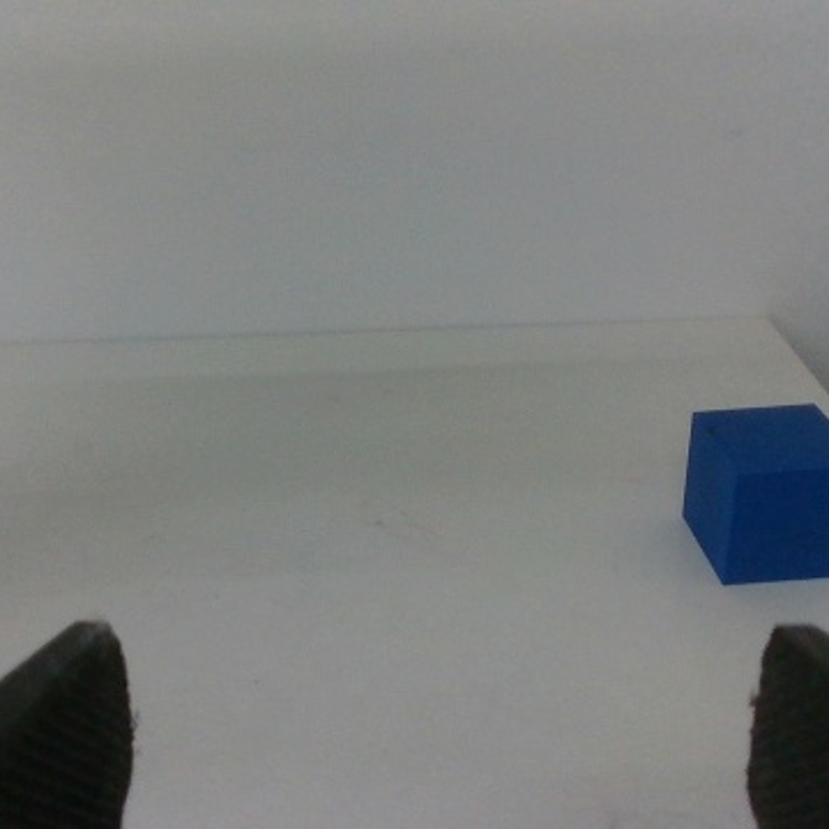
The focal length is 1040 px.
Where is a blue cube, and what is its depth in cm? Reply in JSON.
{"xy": [774, 468], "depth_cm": 37.6}
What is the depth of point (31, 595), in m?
0.42
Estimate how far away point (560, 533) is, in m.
0.44
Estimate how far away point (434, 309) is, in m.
0.65
